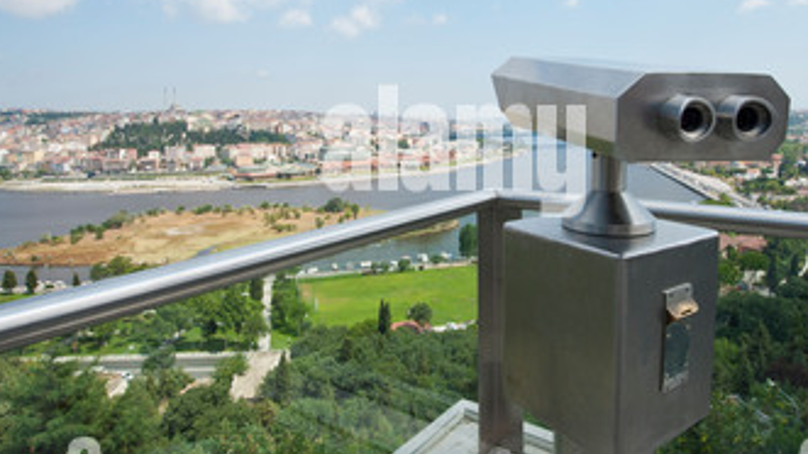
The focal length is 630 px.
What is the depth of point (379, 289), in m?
1.777
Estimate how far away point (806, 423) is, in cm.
175.4
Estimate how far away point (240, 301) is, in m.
1.454
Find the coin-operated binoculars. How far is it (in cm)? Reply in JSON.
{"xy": [621, 269], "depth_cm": 109.4}
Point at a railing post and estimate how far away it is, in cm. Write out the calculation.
Pixel: (491, 333)
Opposite edges: (489, 206), (496, 445)
Apparent size = sqrt((496 - 489)^2 + (445 - 206)^2) = 239 px
Real size: about 78.7 cm
Distance = focal length * real size / apparent size = 630 * 78.7 / 239 = 207.5 cm
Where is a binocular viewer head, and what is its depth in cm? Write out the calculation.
Pixel: (645, 111)
Opposite edges: (496, 93), (787, 125)
Apparent size = sqrt((787 - 496)^2 + (125 - 93)^2) = 293 px
Real size: about 46.8 cm
Distance = focal length * real size / apparent size = 630 * 46.8 / 293 = 100.6 cm
